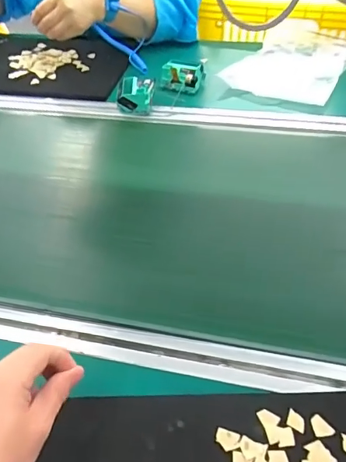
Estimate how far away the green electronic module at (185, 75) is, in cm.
80.4
